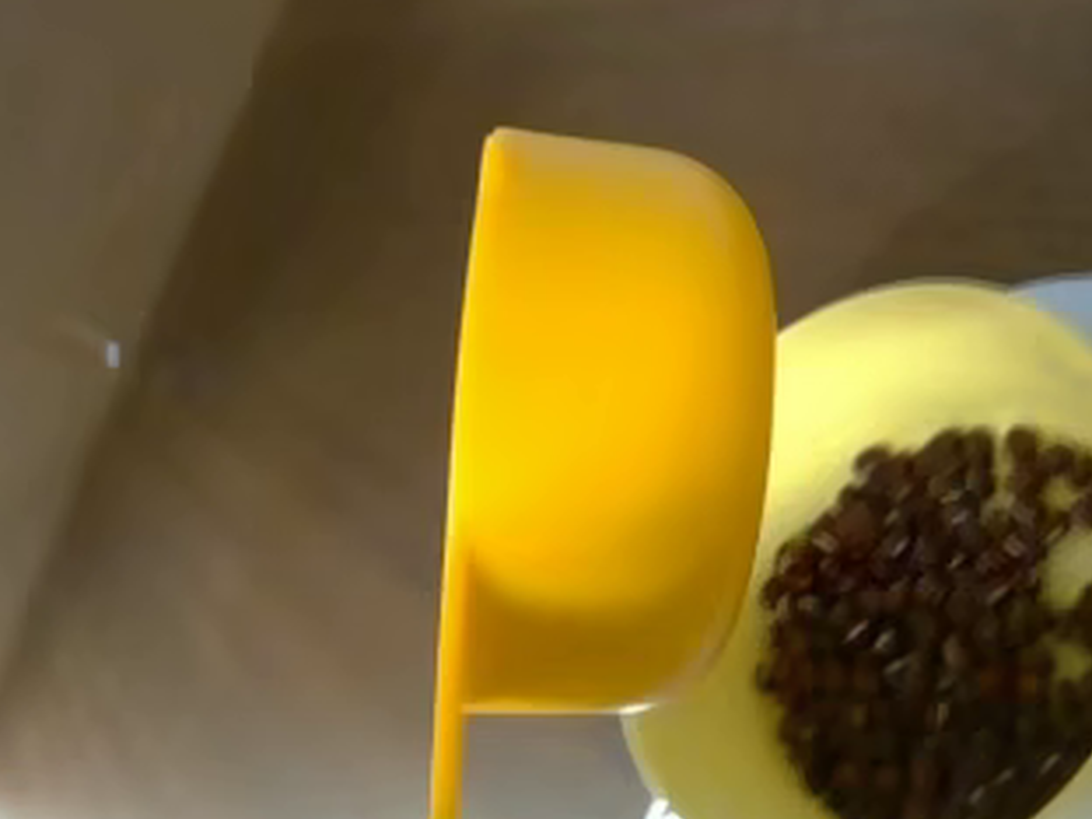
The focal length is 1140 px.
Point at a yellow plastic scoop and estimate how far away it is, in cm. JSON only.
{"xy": [610, 393], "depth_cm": 11.0}
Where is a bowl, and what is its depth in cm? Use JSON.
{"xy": [922, 358], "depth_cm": 23.7}
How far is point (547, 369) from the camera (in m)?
0.11
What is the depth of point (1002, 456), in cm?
24.4
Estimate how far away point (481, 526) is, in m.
0.11
